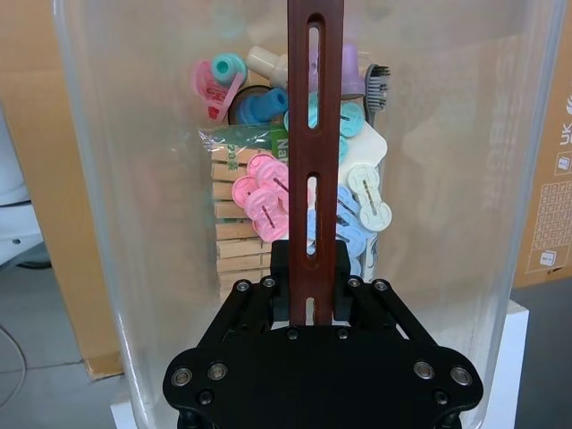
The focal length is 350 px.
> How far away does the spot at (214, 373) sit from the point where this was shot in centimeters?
10.9 cm.
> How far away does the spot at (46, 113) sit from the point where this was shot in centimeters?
30.2 cm.
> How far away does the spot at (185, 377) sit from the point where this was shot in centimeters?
11.0 cm.
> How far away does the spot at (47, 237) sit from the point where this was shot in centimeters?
33.0 cm.
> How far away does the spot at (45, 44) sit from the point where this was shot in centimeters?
28.8 cm.
